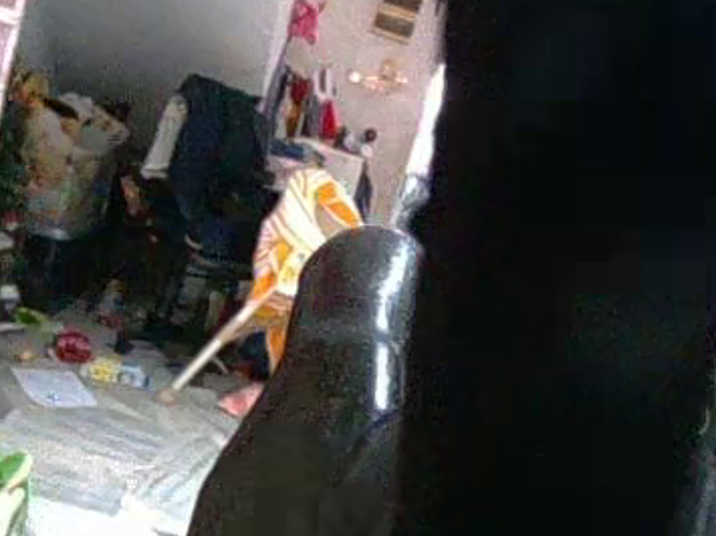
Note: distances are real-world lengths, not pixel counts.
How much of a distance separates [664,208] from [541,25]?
1.6 centimetres

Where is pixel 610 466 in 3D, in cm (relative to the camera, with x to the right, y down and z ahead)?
(1.9, 1.5, 6.2)

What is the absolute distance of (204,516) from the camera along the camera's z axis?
0.078 metres

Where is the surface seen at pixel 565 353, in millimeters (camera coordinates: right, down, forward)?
(15, 6, 61)

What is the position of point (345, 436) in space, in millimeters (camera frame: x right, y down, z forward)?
(-1, 16, 77)

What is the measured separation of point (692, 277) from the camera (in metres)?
0.060

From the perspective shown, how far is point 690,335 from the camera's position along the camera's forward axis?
6.1cm

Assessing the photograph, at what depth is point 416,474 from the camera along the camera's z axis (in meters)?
0.065

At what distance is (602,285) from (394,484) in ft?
0.078

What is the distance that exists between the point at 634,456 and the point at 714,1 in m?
0.034

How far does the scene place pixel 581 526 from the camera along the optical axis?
0.208ft

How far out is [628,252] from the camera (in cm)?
6.0

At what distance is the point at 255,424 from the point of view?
0.269 ft

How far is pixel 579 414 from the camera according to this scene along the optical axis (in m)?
0.062

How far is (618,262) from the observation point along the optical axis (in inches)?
2.38
